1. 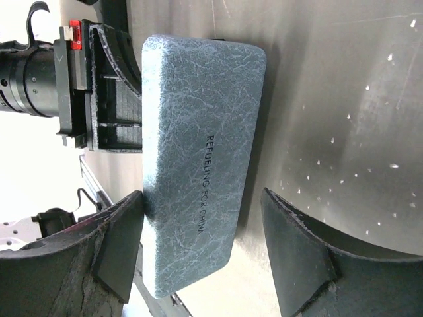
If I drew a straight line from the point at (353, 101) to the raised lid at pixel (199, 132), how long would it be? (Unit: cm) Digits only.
7.8
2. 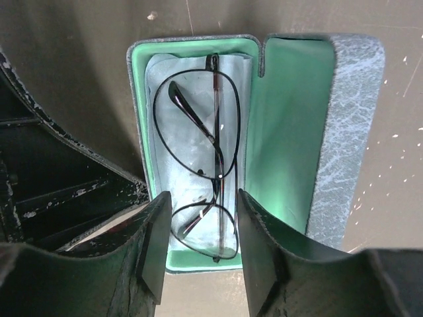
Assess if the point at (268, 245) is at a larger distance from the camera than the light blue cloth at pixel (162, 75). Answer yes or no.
no
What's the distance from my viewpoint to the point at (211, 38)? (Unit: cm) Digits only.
13.7
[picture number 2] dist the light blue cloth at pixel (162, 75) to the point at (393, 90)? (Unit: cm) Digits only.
13.6
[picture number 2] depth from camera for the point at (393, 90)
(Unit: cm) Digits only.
15.2
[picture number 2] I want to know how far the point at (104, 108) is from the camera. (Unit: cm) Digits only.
15.6
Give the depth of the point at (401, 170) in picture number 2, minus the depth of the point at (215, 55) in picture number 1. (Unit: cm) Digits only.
5.1
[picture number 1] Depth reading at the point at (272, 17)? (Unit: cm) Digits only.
15.4
